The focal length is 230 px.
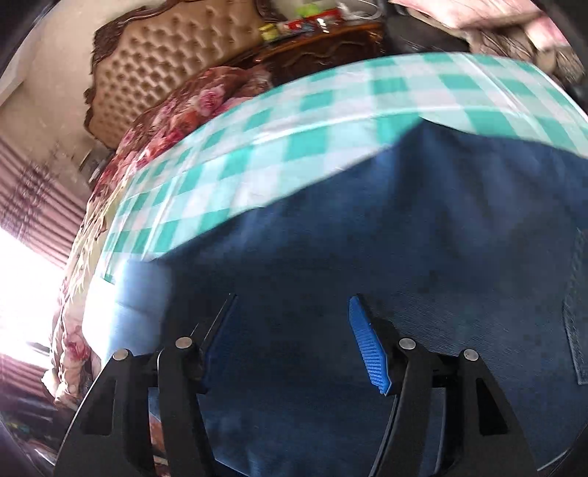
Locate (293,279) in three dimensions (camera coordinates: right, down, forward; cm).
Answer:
(-0.2, 2.8, 17.2)

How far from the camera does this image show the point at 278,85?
86.1 centimetres

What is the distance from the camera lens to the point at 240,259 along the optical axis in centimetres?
20.5

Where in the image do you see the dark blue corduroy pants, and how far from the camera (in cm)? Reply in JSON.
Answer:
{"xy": [404, 239], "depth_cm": 14.4}

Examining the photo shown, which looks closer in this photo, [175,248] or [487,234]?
[487,234]

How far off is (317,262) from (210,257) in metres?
0.119

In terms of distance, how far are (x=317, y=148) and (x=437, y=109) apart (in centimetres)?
15.3

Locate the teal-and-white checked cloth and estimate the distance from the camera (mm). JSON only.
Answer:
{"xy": [257, 128], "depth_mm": 332}

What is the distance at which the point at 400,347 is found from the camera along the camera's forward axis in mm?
69

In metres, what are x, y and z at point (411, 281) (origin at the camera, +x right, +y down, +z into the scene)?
(0.074, 0.025, 0.130)

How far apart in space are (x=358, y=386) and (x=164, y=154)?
2.353 ft

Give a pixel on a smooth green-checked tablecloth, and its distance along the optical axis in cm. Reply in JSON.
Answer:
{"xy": [294, 125], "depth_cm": 28.6}

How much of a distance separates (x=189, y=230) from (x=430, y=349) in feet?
0.989

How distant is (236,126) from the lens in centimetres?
38.1

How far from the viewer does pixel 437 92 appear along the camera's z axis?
0.199 m

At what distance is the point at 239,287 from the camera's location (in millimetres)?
192

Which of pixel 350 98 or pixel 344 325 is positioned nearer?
pixel 344 325

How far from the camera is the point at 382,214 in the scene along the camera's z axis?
16.0 cm

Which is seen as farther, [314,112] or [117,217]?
[117,217]

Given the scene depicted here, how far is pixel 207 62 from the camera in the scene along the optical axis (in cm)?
100.7
